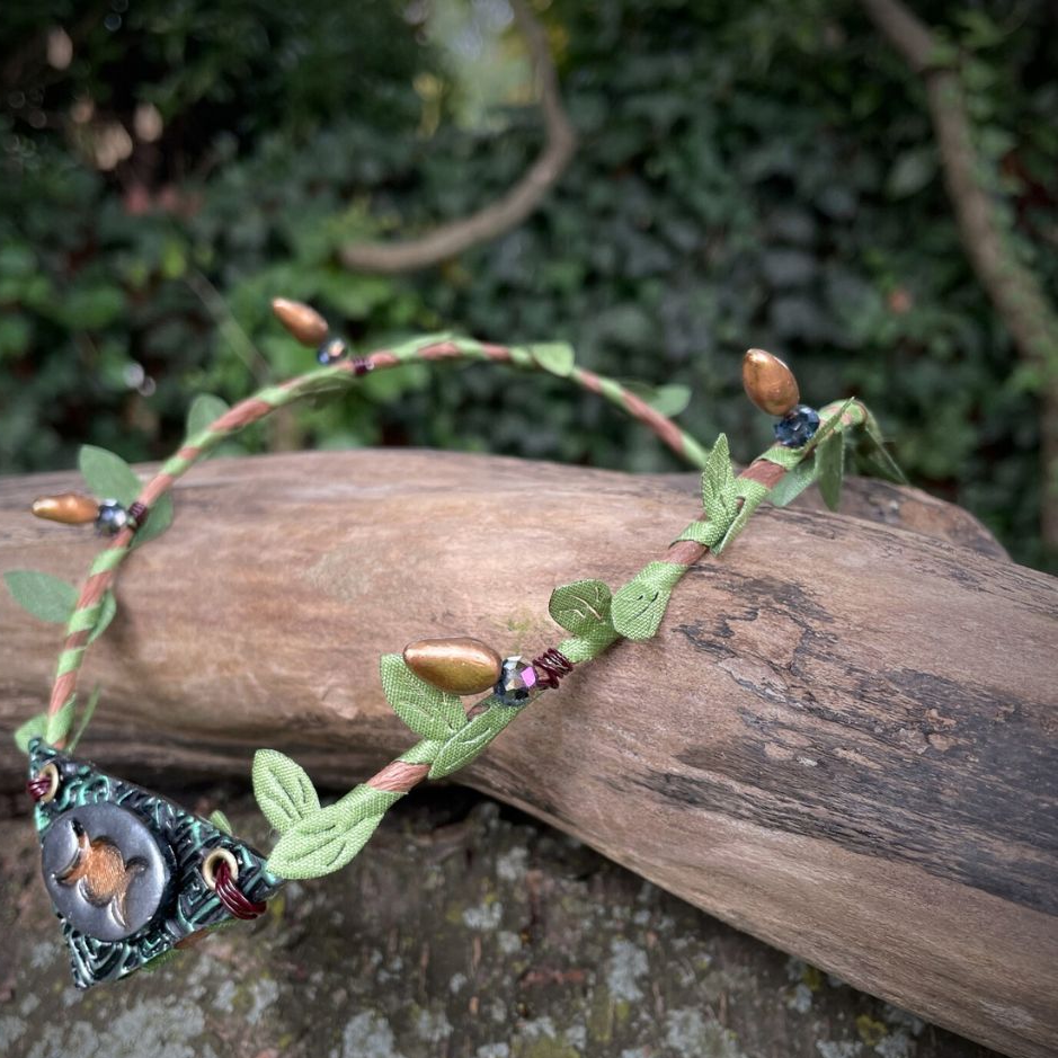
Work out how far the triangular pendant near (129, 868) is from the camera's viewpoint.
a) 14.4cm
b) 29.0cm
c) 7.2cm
b) 29.0cm
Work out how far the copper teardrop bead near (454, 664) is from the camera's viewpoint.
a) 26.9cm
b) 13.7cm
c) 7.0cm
a) 26.9cm
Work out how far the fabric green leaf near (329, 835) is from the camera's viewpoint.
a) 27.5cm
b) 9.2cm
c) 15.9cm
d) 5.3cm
a) 27.5cm
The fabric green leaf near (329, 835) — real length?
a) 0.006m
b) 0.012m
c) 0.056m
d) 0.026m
d) 0.026m
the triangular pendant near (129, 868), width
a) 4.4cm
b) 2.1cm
a) 4.4cm
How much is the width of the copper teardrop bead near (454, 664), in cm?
1.0cm
